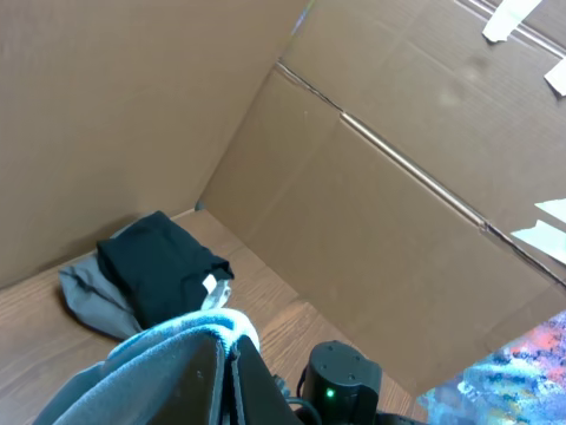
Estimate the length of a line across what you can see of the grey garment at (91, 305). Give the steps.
Real size: about 8.8 cm
Opposite edges: (76, 316), (117, 289)
Size in pixels = sqrt((117 - 76)^2 + (316 - 289)^2) = 49 px
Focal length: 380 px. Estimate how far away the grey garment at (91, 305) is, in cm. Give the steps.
Distance from the camera = focal length * real size / size in pixels = 380 * 8.8 / 49 = 68.2 cm
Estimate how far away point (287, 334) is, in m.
0.93
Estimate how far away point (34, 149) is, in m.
0.53
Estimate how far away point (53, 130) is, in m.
0.54
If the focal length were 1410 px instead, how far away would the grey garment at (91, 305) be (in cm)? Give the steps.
Distance from the camera = focal length * real size / size in pixels = 1410 * 8.8 / 49 = 253.2 cm
